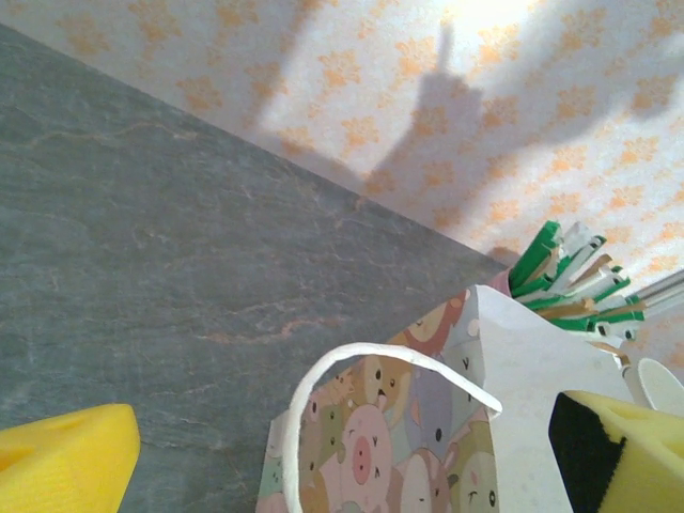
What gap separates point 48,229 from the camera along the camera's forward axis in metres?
0.389

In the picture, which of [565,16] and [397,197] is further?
[397,197]

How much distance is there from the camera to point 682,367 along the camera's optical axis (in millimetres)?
774

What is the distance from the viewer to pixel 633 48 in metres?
0.494

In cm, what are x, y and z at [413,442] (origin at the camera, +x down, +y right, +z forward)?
(9.5, 3.9, 21.4)

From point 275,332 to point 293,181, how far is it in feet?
0.813

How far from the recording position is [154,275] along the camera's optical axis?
1.375 feet

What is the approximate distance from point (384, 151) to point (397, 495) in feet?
1.608

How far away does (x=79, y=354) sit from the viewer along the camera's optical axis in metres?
0.347

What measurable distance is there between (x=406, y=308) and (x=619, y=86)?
394mm

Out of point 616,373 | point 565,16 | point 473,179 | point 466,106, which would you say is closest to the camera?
point 616,373

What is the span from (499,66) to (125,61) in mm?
466

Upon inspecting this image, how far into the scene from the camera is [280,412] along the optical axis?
41.1 cm

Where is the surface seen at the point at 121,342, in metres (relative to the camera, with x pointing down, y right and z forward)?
(0.075, -0.190, 0.369)

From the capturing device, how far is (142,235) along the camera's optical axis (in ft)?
1.432

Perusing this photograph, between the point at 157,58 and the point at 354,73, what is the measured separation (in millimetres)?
245

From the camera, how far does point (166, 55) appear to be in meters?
0.514

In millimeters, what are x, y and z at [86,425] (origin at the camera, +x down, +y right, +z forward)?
(32, -48, 80)

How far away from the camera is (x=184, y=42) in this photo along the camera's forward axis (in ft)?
1.649

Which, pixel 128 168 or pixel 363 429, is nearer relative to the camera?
pixel 363 429

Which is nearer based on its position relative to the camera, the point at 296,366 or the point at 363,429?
the point at 363,429

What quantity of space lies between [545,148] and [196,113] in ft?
1.632

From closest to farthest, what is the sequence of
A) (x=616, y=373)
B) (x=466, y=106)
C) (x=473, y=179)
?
1. (x=616, y=373)
2. (x=466, y=106)
3. (x=473, y=179)
